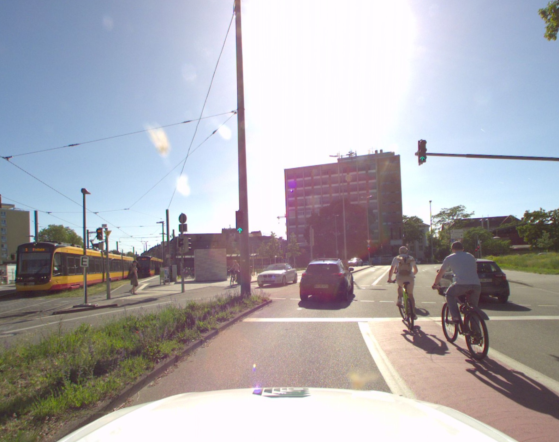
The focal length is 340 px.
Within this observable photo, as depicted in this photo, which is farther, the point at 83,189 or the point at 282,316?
the point at 83,189

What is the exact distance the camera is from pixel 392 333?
22.0ft

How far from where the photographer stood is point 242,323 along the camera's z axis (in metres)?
8.15

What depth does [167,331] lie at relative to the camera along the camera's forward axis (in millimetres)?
6338

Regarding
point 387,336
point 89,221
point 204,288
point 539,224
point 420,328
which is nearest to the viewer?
point 387,336

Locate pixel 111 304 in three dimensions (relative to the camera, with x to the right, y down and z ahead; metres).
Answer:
(-6.97, 3.36, 13.70)

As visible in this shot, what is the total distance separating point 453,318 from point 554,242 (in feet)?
274

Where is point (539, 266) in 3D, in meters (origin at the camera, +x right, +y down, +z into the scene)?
(21.53, 3.77, 28.51)

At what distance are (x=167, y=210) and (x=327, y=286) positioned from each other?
86.5 ft

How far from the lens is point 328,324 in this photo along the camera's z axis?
8.03 meters

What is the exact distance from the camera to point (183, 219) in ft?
66.3

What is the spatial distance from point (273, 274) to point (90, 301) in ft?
33.0

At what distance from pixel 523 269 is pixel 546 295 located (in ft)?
57.8

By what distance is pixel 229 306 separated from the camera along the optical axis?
8657 millimetres

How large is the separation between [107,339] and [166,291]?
15.0 metres

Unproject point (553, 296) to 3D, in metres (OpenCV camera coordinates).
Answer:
(10.40, 2.84, 12.98)

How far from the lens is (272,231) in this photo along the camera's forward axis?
50.2 meters

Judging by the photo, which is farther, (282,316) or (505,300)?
(505,300)

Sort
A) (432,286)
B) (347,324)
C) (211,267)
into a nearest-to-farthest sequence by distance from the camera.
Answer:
(432,286), (347,324), (211,267)

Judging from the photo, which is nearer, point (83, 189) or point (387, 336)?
point (387, 336)

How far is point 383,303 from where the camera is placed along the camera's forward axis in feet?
37.7

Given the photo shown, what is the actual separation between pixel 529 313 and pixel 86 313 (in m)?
13.6

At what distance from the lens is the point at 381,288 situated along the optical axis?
17.4 m
